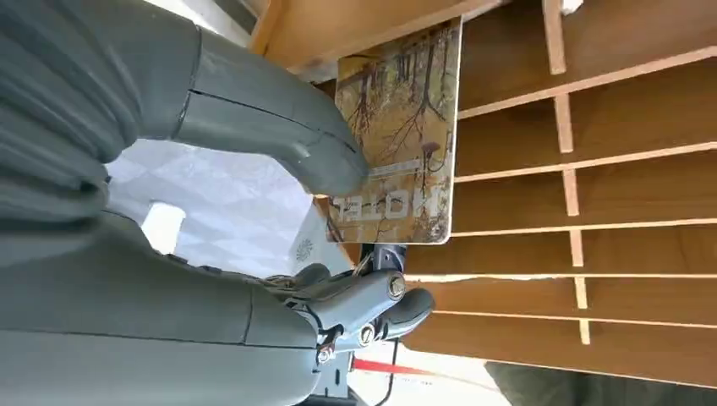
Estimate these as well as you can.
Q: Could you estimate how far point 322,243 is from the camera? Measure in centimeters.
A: 134.9 centimeters
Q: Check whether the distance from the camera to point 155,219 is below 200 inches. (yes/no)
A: yes
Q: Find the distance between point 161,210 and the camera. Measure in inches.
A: 105.1 inches
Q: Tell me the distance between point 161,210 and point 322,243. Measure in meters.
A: 1.870 meters
